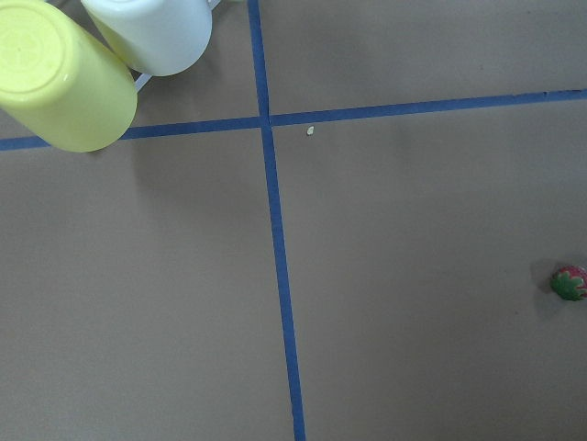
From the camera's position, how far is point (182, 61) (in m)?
0.28

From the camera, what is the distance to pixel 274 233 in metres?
0.38

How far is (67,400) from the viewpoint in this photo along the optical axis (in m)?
0.36

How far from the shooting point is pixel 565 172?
0.40m

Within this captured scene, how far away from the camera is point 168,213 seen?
369 mm

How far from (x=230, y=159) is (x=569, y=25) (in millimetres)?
345

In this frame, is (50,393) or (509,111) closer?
(50,393)

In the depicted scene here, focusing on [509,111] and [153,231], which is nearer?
[153,231]

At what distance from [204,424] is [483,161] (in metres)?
0.34

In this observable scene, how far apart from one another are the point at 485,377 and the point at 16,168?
453mm

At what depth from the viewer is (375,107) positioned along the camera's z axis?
0.39 metres

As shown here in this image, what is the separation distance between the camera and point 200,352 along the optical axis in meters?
0.37

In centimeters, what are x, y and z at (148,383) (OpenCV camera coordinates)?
(-12.5, 13.8, 36.6)

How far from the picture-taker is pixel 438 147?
0.39m

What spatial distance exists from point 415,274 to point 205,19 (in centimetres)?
26.8

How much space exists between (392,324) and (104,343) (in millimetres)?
251

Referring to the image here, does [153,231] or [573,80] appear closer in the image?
[153,231]

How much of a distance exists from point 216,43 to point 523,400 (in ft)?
1.40

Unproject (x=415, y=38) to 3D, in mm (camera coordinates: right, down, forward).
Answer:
(111, -169, 390)

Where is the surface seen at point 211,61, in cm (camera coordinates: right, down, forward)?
(-7.2, -14.2, 37.3)

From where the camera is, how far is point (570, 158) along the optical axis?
1.319ft
